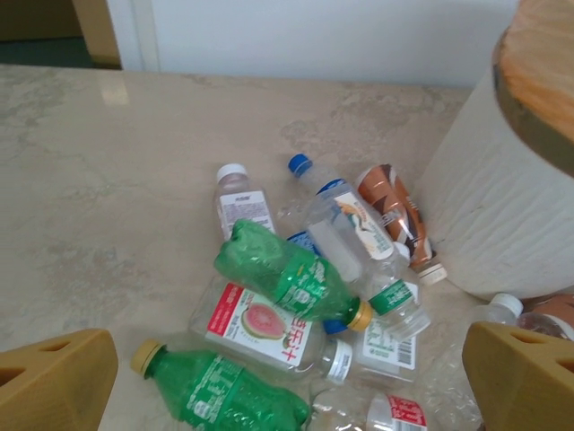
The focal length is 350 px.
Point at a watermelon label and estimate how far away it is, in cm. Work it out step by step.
Pixel: (246, 319)
Opposite edges: (216, 309), (307, 339)
Apparent size = sqrt((307 - 216)^2 + (339 - 309)^2) = 96 px
Actual size: about 9.2 cm
Depth = focal length * actual size / apparent size = 350 * 9.2 / 96 = 33.5 cm
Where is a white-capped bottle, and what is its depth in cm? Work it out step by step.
Pixel: (239, 199)
Opposite edges: (215, 207), (264, 194)
Apparent size = sqrt((264 - 215)^2 + (207 - 194)^2) = 51 px
Actual size: about 6.0 cm
Depth = focal length * actual size / apparent size = 350 * 6.0 / 51 = 41.2 cm
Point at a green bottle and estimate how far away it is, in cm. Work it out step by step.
Pixel: (296, 278)
Opposite edges: (225, 241), (370, 319)
Apparent size = sqrt((370 - 225)^2 + (319 - 241)^2) = 165 px
Actual size: about 15.8 cm
Depth = focal length * actual size / apparent size = 350 * 15.8 / 165 = 33.5 cm
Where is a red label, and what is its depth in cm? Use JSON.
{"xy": [231, 294], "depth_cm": 34.6}
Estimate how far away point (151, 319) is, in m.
0.365
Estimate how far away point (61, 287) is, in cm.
36.8
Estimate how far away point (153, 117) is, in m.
0.532
